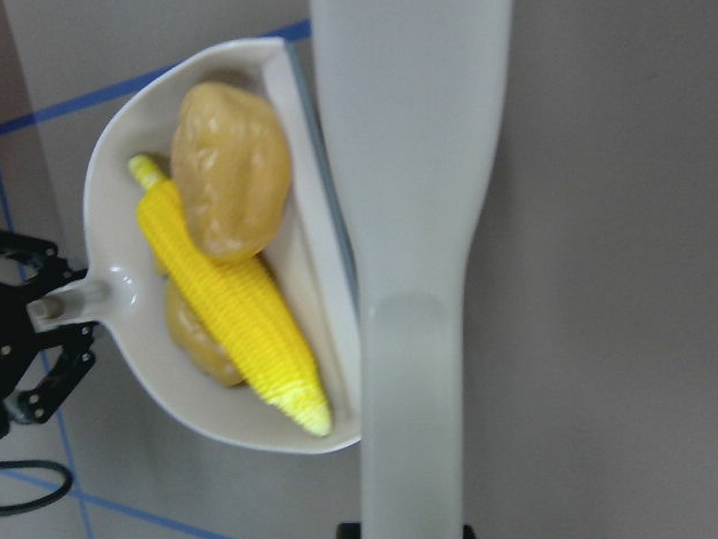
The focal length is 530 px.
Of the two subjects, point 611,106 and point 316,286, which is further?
point 316,286

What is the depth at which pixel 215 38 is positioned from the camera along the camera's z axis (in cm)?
35.6

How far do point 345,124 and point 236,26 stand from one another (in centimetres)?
26.3

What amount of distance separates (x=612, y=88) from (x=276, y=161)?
6.64 inches

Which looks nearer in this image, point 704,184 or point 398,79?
point 398,79

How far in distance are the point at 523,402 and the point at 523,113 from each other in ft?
0.533

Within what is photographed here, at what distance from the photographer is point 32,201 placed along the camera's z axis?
1.654 feet

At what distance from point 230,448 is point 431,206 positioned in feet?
1.254

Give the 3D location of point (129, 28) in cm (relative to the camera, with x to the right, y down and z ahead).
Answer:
(-17.0, -17.9, 39.0)

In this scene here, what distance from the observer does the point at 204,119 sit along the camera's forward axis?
26.7 cm

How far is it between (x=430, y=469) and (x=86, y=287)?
12.70 inches

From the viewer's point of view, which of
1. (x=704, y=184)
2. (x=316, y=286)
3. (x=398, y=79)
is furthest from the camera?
(x=316, y=286)

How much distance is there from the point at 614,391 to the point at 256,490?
0.299 metres

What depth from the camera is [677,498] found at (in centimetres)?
27.9

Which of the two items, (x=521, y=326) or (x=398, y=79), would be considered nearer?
(x=398, y=79)

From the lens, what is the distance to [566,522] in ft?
1.028

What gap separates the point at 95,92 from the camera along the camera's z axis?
0.425 meters

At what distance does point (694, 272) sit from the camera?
0.822 ft

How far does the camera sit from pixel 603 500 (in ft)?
0.982

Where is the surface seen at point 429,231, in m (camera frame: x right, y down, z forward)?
(0.017, -0.009, 0.128)

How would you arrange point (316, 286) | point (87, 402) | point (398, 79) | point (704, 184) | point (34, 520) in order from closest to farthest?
point (398, 79) → point (704, 184) → point (316, 286) → point (87, 402) → point (34, 520)

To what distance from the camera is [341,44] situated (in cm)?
12.6

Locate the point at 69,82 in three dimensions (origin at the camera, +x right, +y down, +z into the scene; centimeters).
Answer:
(-24.1, -15.5, 43.8)
